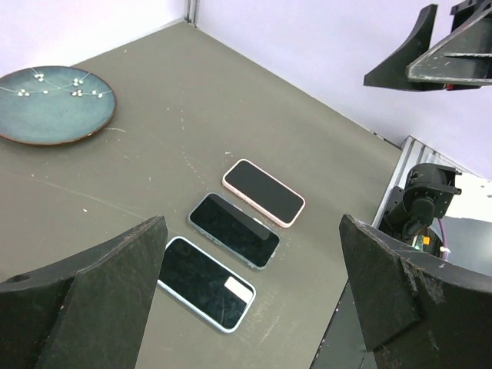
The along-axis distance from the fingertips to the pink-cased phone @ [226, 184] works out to 27 cm.
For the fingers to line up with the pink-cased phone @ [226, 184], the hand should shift 5 cm left.
